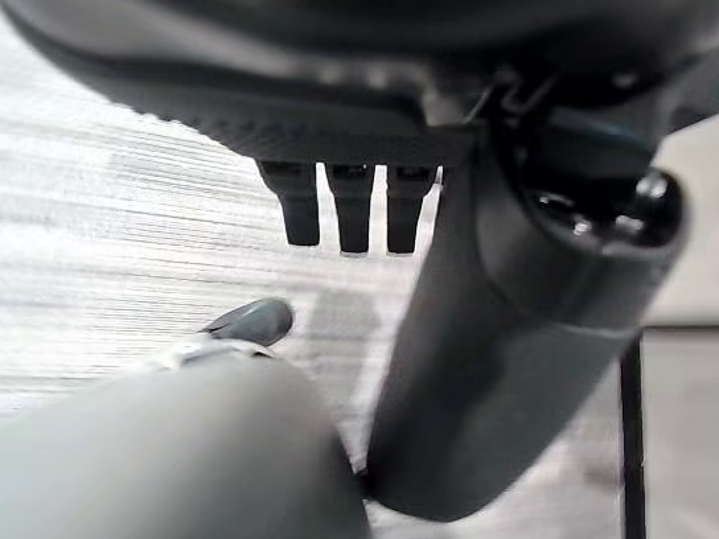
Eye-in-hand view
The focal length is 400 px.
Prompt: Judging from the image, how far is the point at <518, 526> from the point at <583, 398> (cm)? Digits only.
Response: 72.8

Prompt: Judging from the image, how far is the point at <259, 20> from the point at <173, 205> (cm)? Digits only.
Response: 60.0

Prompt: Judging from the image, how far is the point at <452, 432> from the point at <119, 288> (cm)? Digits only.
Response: 58.9

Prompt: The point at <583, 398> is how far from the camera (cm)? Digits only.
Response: 6.3

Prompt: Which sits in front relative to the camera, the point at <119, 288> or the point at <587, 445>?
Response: point at <119, 288>

